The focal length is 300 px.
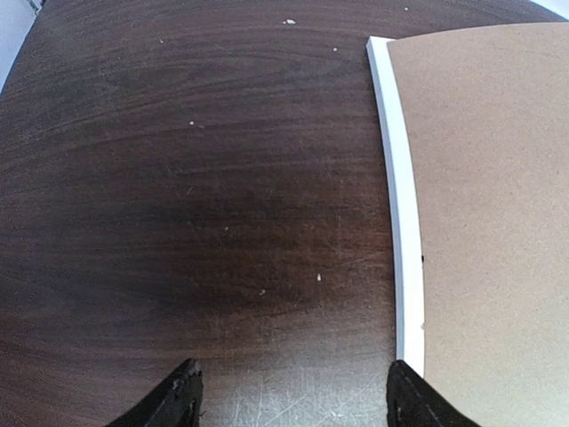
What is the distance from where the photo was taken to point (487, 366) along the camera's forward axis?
0.152 m

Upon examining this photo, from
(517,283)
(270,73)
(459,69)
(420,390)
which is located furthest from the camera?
(270,73)

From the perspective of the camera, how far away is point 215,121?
221 millimetres

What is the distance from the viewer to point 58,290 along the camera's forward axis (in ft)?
0.618

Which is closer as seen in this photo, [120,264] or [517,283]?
[517,283]

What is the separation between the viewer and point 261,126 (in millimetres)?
221

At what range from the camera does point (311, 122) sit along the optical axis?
22.4 cm

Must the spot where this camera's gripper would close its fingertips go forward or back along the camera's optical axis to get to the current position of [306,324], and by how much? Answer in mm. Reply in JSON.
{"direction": "forward", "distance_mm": 100}

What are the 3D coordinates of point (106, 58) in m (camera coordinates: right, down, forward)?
(-0.191, -0.168, 0.235)

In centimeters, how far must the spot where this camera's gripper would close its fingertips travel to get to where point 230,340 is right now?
10.9

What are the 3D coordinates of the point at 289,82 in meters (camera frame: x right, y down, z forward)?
(-0.002, -0.116, 0.231)

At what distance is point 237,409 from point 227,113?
0.222 metres

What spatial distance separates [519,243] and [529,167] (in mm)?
52

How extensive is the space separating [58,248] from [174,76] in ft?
0.585

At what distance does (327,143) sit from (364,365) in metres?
0.164

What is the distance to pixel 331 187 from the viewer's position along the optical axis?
0.213 m

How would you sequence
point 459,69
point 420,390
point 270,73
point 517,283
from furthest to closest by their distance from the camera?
point 270,73, point 459,69, point 517,283, point 420,390

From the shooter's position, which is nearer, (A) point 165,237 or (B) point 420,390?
(B) point 420,390

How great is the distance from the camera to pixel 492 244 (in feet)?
0.540

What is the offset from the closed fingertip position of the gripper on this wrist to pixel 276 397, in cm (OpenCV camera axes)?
(-1.1, 6.7, 8.9)

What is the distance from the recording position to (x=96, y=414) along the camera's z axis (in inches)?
6.67

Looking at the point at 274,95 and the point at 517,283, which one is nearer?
the point at 517,283

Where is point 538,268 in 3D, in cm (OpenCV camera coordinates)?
(15.7, 2.9, 14.5)

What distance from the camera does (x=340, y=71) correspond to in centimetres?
23.6

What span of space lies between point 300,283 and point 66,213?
201mm

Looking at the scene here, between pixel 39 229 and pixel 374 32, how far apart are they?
1.193 feet

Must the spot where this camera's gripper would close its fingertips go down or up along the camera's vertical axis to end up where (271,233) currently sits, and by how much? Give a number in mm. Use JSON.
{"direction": "up", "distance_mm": 45}
